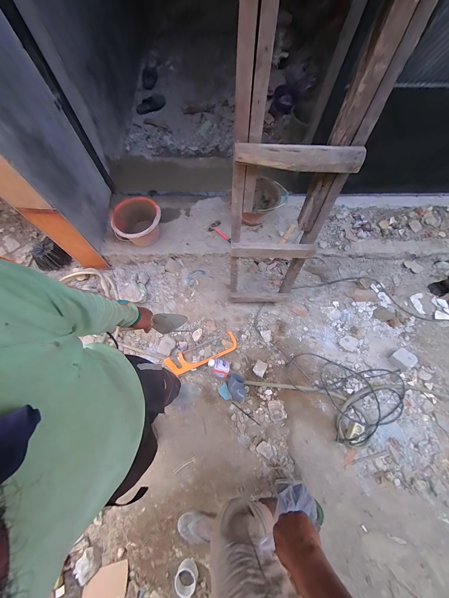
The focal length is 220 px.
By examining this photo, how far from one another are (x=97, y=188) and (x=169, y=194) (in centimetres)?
51.5

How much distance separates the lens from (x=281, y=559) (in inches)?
16.82

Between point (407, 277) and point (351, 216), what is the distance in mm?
578

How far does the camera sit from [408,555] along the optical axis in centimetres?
106.8

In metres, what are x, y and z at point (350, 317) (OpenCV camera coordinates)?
(0.825, 0.122, 1.472)

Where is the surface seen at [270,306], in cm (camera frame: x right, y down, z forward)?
(30.1, 4.7, 144.9)

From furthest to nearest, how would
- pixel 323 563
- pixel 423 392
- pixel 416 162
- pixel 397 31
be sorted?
pixel 416 162 > pixel 423 392 > pixel 397 31 > pixel 323 563

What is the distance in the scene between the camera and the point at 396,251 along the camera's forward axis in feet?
5.003

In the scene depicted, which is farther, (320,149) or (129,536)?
(129,536)

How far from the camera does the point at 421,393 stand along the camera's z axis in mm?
1343

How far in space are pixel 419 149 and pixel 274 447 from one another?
201.9 cm

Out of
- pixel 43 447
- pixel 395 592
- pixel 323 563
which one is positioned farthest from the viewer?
pixel 395 592

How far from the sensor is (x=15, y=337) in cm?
18.6

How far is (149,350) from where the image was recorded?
139.7cm

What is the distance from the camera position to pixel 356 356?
1.388m

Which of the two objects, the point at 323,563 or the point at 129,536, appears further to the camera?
the point at 129,536

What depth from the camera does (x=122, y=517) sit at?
1.102 metres

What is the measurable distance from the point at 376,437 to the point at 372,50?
5.377 feet

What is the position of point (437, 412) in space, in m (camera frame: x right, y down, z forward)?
(1.224, 0.652, 1.320)

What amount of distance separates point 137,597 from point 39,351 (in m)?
1.505

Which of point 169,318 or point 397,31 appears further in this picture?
point 169,318

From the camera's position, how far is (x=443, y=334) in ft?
4.725

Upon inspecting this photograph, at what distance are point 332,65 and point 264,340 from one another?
143.6 cm
